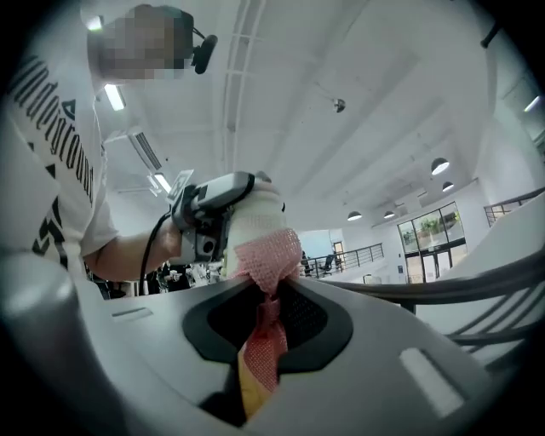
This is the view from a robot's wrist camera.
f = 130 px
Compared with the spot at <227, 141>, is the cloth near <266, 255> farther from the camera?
nope
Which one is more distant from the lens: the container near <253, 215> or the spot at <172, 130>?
the spot at <172, 130>
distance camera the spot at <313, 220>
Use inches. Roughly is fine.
212 inches
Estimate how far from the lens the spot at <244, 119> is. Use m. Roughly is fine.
2.12 metres
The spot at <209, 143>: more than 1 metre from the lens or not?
yep
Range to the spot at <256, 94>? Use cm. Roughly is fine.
169 centimetres
